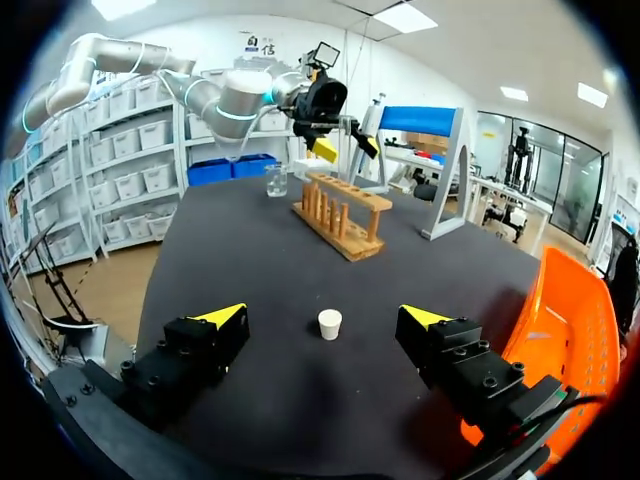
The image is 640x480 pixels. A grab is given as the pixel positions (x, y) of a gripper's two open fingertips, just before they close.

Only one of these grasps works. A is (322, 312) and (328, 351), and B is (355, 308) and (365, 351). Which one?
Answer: A

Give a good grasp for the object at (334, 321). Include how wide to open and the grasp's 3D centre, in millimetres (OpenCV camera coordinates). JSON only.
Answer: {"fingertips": [[307, 328], [350, 331]], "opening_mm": 42, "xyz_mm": [4, 93, 188]}

